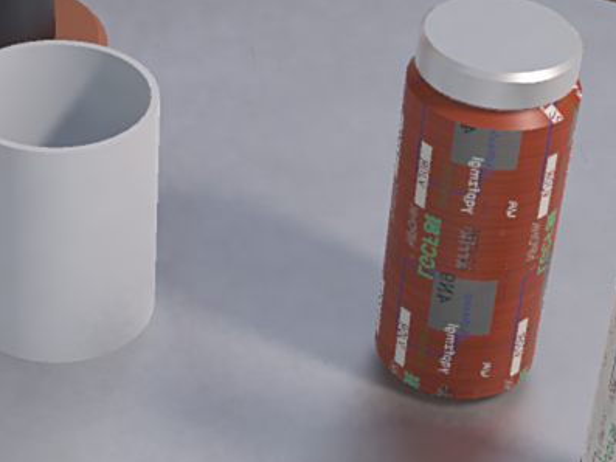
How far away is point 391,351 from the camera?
2.346ft

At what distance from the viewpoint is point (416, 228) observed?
0.675 meters

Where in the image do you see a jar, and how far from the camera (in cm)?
(477, 194), 65.4 cm

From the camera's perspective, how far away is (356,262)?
783mm

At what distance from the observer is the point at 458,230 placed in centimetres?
66.4

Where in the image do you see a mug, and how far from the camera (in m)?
(45, 206), 0.675 m

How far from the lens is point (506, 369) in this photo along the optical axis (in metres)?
0.709

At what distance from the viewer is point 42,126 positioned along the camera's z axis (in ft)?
2.427

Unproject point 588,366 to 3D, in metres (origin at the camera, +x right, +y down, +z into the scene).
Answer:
(0.111, 0.053, 0.740)

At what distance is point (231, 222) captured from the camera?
0.799 m

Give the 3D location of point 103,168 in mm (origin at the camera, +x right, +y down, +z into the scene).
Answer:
(-74, -23, 671)

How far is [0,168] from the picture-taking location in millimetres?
669
